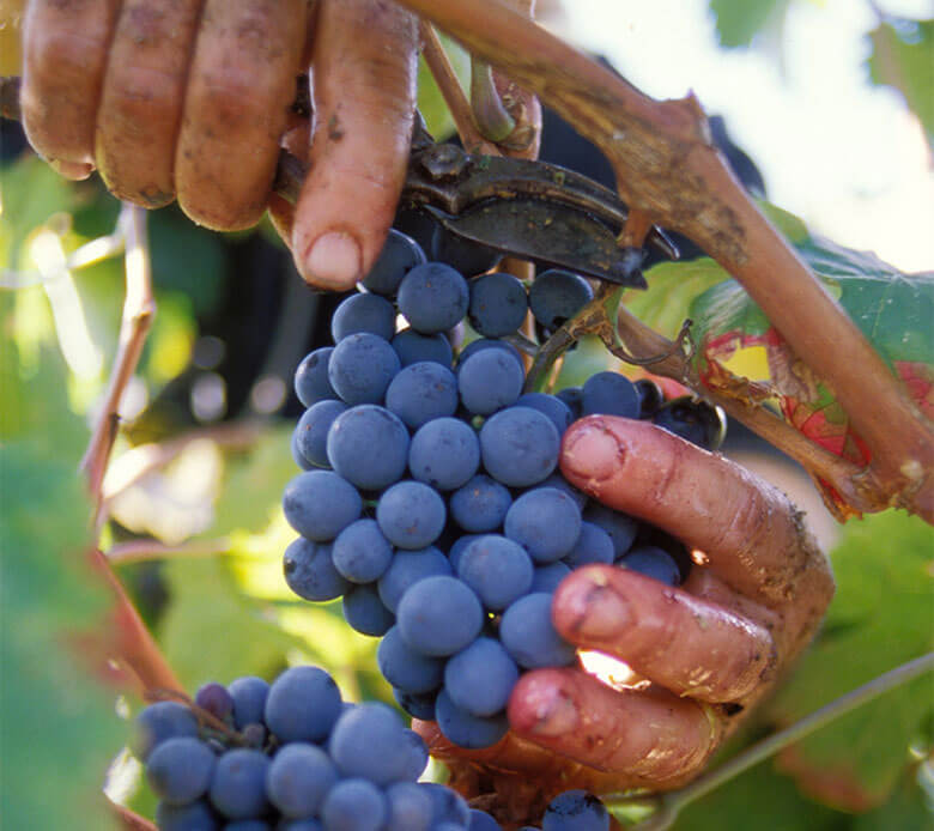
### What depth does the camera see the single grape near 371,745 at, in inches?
Roughly 10.3 inches from the viewpoint.

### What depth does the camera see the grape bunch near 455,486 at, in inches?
Roughly 11.6 inches from the viewpoint.

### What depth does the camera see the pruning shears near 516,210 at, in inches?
Roughly 12.1 inches from the viewpoint.

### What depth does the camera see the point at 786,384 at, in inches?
Roughly 12.3 inches from the viewpoint.

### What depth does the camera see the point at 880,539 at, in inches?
Roughly 16.8 inches from the viewpoint.

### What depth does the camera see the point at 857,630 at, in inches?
Roughly 16.3 inches from the viewpoint.

